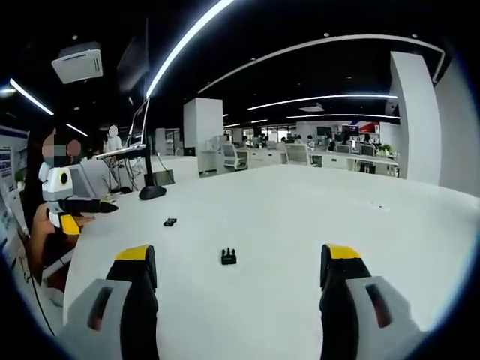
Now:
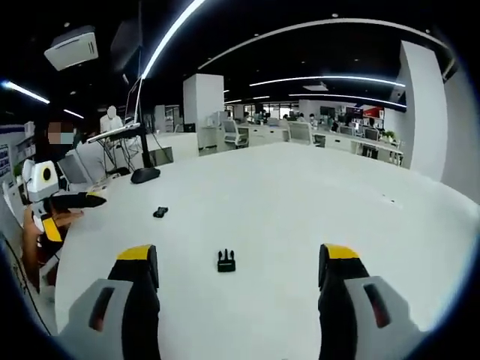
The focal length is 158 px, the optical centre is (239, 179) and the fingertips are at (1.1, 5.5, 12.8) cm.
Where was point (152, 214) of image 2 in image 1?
[162, 223]
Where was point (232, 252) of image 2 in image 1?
[234, 250]
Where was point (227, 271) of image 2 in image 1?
[229, 264]
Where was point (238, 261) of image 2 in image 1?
[239, 258]
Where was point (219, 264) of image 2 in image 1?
[222, 259]
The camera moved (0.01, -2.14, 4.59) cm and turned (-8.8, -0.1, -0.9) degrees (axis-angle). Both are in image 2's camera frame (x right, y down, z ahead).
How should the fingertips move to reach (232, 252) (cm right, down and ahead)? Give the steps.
In image 1: (234, 250)
Lens distortion: small
Corrected for the turn = (234, 250) rotated by (8.8, 0.1, 0.9) degrees = (234, 222)
Disparity in y = 222 - 252 = -30 px
Pixels from centre = 222 - 179 = 43 px
Depth = (focal length * move down - pixels from centre * move ahead) / disparity = (158 * (-2.14) - 43 * 4.59) / (-30) = (-338.12 - 197.37) / (-30) = -535.49 / (-30) = 17.8 cm
Right of the camera: about -0.8 cm
Down from the camera: about 8.8 cm
From the fingertips = (right, down, depth) - fingertips = (-0.8, 8.8, 17.8) - (1.1, 5.5, 12.8) = (-1.9, 3.3, 5.0) cm
If I closed now, would that point be between the fingertips? no
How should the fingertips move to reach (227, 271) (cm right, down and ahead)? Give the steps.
In image 1: (229, 264)
Lens distortion: too large to triangulate
Depth by eye: about 15.8 cm
Right of the camera: about -1.4 cm
Down from the camera: about 10.5 cm
From the fingertips = (right, down, depth) - fingertips = (-1.4, 10.5, 15.8) - (1.1, 5.5, 12.8) = (-2.5, 5.0, 3.0) cm
If I closed now, would that point be between the fingertips? no
